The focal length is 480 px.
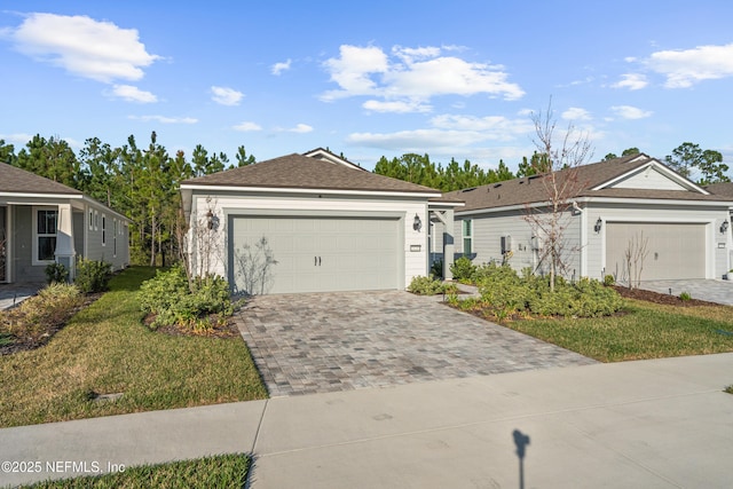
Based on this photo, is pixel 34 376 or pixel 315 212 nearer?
pixel 34 376

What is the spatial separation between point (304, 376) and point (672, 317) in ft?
27.8

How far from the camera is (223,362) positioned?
6.57 m

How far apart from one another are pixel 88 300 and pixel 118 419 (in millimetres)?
9022

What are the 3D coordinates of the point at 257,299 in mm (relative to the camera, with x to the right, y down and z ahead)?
(-2784, 1400, 12109)

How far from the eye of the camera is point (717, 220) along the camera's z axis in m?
17.2

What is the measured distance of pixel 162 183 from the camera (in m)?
28.6

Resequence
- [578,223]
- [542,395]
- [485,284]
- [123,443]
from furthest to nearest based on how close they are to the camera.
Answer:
[578,223], [485,284], [542,395], [123,443]

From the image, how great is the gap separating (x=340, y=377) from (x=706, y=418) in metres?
3.96

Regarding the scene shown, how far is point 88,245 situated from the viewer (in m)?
16.5

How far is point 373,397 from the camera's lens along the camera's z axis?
5.33m

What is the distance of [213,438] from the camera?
4184 mm

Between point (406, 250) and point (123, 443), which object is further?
point (406, 250)

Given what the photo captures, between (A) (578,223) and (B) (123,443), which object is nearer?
(B) (123,443)

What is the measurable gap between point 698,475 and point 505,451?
4.55ft

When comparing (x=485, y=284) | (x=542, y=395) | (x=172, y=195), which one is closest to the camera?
(x=542, y=395)

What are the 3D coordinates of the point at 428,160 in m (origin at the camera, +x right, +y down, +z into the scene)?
(3.85, -5.16, 29.38)

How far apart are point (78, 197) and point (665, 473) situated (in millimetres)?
15475

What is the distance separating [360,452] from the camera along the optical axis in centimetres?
393

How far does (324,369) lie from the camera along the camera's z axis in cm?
645

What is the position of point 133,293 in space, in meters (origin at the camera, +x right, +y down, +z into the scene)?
(-6.65, 1.41, 13.58)

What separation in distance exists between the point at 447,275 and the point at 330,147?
1541cm

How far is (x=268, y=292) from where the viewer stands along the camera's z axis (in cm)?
1288
